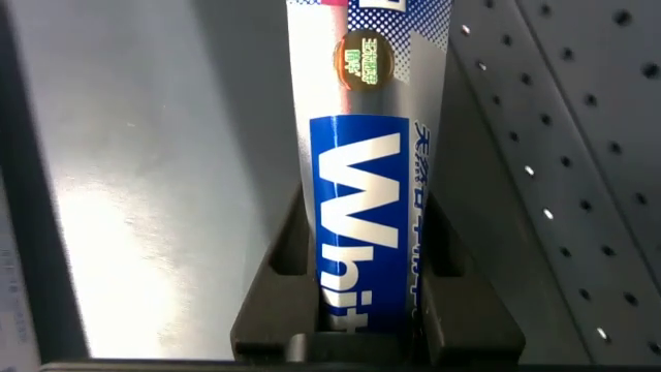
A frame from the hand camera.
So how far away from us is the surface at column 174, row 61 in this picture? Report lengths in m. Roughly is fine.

roughly 0.19 m

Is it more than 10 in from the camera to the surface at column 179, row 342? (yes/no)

no

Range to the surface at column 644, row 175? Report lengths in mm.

roughly 173 mm

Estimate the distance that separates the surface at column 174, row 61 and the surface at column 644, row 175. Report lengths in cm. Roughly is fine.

roughly 26 cm

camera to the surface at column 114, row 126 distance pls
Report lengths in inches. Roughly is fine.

roughly 7 in

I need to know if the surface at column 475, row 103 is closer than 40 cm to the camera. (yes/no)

yes

